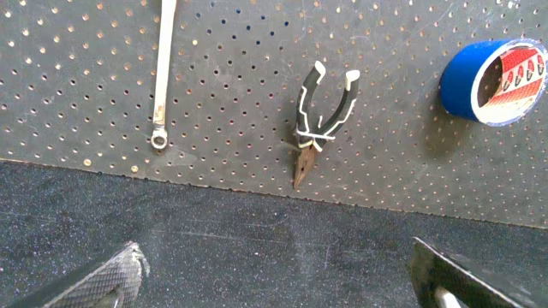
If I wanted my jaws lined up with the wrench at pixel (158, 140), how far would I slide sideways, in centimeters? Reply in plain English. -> The sideways correction needed to align the end effector with the wrench at pixel (158, 140) is 14.5 cm to the left.
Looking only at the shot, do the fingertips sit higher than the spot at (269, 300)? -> Yes.
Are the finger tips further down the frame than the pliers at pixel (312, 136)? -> Yes.
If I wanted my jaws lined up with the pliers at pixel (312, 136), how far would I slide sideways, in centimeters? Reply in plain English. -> The sideways correction needed to align the end effector with the pliers at pixel (312, 136) is 3.8 cm to the right.
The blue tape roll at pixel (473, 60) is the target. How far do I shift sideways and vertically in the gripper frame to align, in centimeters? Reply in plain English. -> The in-plane displacement from the gripper axis to the blue tape roll at pixel (473, 60) amounts to 21.4 cm to the right and 3.1 cm up.
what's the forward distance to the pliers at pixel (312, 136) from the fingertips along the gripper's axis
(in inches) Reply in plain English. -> For the fingertips to be even with the pliers at pixel (312, 136), the arm must advance 9.3 in.
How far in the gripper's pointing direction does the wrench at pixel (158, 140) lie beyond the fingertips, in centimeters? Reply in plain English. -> Projected onto the approach axis, the distance from the fingertips to the wrench at pixel (158, 140) comes to 22.3 cm.
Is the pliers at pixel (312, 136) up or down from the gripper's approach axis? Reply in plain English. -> In the end effector's frame, pointing straight at the pliers at pixel (312, 136) requires the gripper to move down.
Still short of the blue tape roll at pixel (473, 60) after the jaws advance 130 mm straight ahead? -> yes
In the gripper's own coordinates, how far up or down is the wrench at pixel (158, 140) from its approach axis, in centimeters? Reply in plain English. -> For the arm to point straight at the wrench at pixel (158, 140), its up/down shift in the gripper's frame is 5.8 cm down.
